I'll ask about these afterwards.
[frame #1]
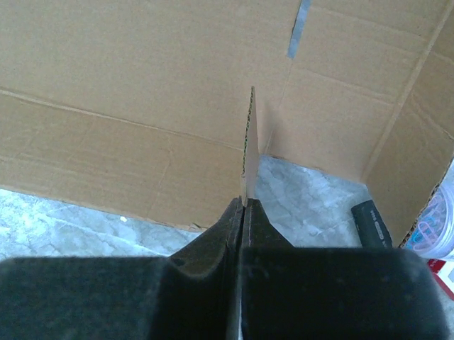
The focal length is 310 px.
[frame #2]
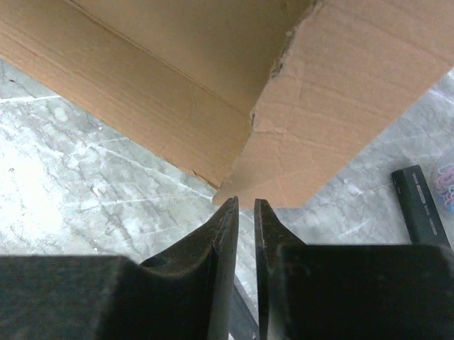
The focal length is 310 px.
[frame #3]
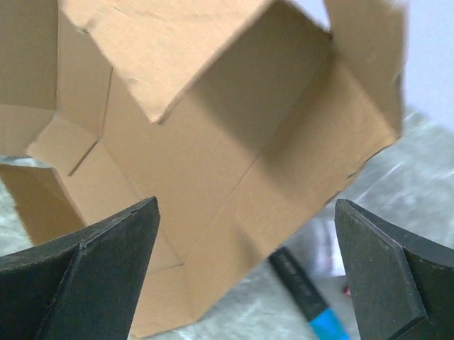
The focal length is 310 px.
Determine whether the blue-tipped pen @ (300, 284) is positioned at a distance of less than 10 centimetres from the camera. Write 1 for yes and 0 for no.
0
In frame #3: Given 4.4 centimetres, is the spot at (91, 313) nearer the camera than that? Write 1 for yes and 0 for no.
0
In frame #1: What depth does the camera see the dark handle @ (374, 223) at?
22.4 centimetres
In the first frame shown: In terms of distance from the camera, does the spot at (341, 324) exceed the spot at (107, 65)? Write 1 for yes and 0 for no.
0
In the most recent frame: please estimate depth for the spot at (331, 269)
27.9 centimetres
